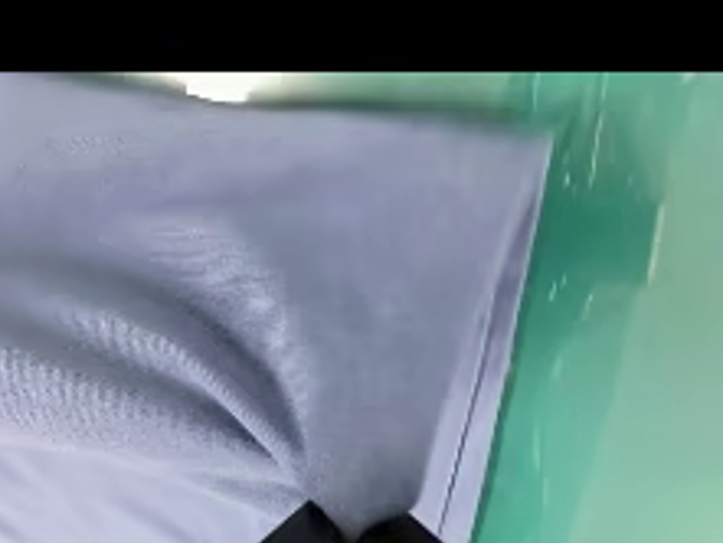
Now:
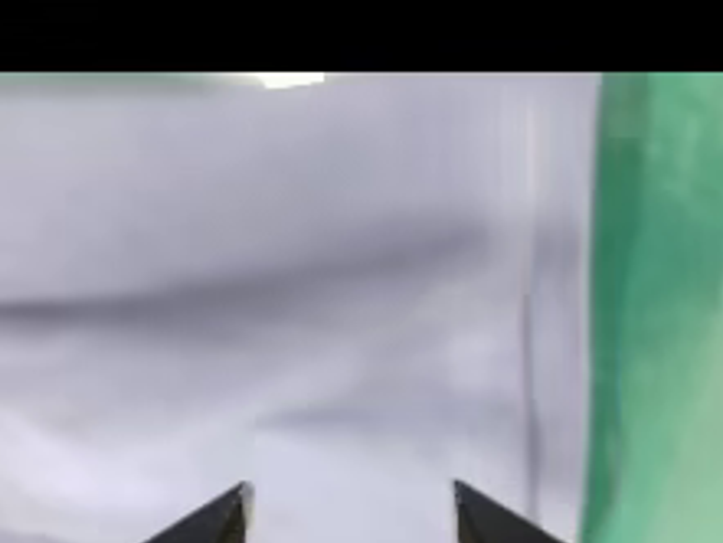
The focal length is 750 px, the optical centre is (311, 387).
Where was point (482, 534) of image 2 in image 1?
on the gripper
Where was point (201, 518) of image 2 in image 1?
on the gripper
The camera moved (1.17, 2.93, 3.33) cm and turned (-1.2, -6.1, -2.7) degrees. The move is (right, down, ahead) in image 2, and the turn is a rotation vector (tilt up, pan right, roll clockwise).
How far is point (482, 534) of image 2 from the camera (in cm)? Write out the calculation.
In image 1: it moves with the camera, so can't triangulate
Depth ≈ 16.3 cm
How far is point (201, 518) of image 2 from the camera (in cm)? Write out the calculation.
In image 1: it moves with the camera, so can't triangulate
Depth ≈ 17.2 cm
